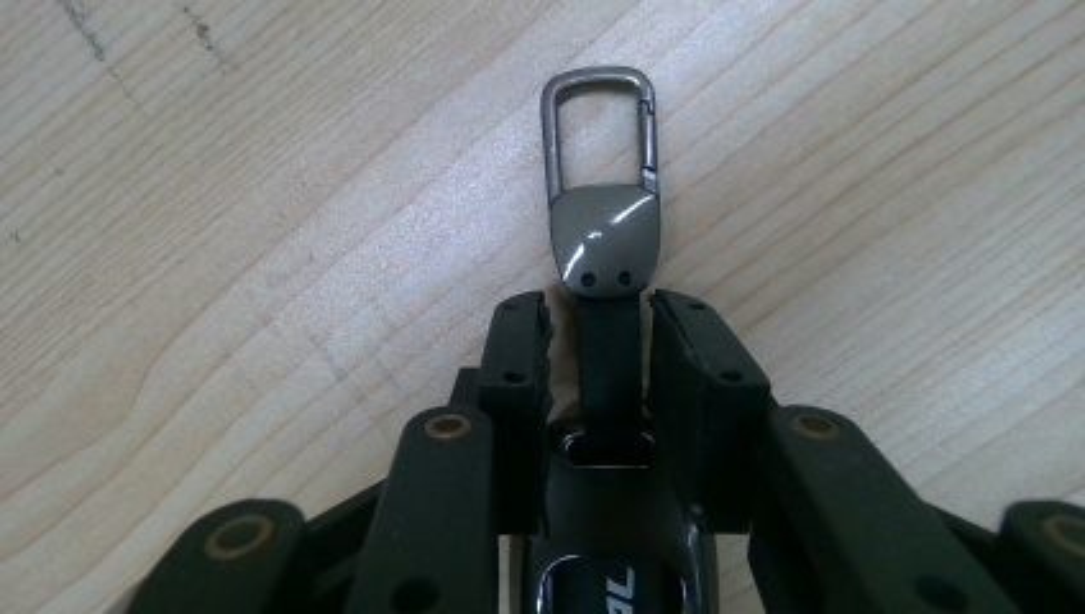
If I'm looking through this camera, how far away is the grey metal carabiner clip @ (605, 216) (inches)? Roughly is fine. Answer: 3 in
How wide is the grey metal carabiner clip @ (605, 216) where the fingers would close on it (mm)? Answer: 21 mm
